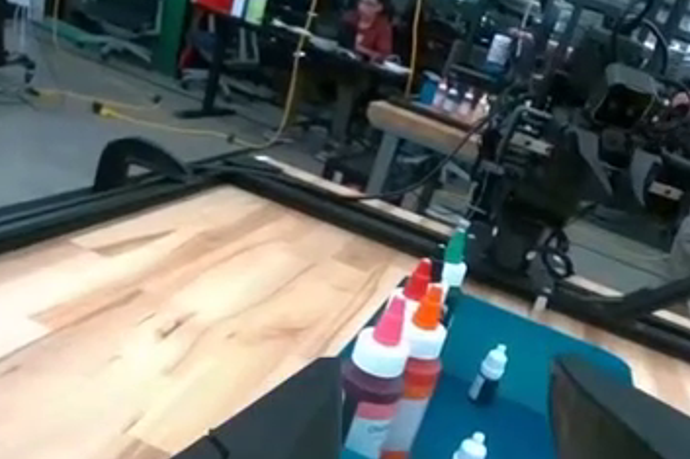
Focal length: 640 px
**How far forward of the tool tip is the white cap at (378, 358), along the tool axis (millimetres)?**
184mm

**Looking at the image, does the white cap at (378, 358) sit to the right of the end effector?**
no

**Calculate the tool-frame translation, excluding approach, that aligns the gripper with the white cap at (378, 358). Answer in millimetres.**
left by 18mm; down by 89mm

